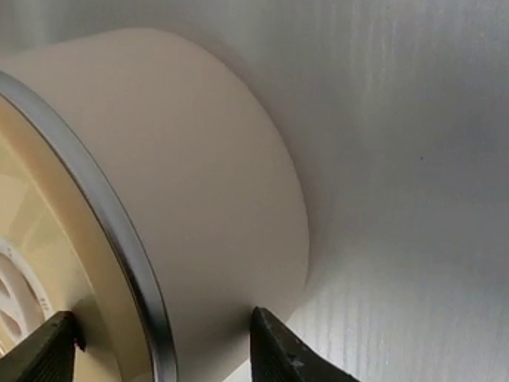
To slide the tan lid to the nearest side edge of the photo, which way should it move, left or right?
Left.
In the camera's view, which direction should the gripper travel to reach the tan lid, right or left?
Left.
